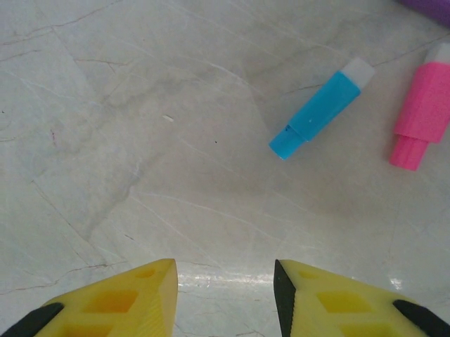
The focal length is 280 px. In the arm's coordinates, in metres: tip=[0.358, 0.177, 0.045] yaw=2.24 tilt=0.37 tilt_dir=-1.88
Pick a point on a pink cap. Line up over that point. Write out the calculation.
Pink cap: pixel (424, 119)
Spot straight below the gripper: (240, 237)
Error right in the image ≈ 0.063 m
Error up in the image ≈ 0.051 m
Image right, in the arm's axes = (cos(yaw), sin(yaw)) = (cos(2.24), sin(2.24)) = (-0.620, 0.784)
Image up, in the arm's axes = (-sin(yaw), cos(yaw)) = (-0.784, -0.620)
Move = error right * image right + error up * image up = 0.063 * (-0.620, 0.784) + 0.051 * (-0.784, -0.620) = (-0.079, 0.018) m
New position = tip + move = (0.358, 0.177) + (-0.079, 0.018) = (0.279, 0.195) m
Length of the move = sqrt((-0.079)^2 + 0.018^2) = 0.081 m
Lined up before the move (within 0.02 m)? 0.081 >= 0.02, so no
